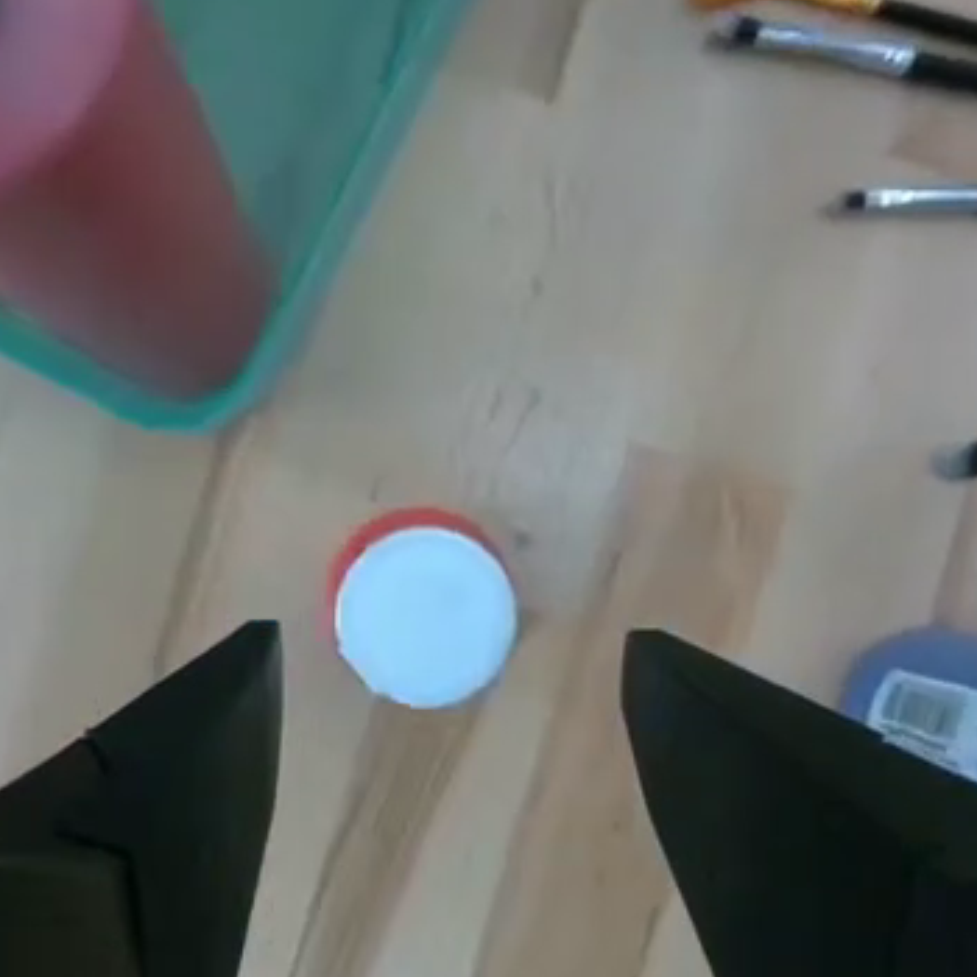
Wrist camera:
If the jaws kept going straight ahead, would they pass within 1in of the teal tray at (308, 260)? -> No
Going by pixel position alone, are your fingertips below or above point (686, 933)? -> Above
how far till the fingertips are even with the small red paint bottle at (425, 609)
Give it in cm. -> 2.3
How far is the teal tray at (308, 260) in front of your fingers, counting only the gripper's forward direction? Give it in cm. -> 14.7
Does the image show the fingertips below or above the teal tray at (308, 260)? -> Below
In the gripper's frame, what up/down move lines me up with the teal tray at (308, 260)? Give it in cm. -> up: 3.5
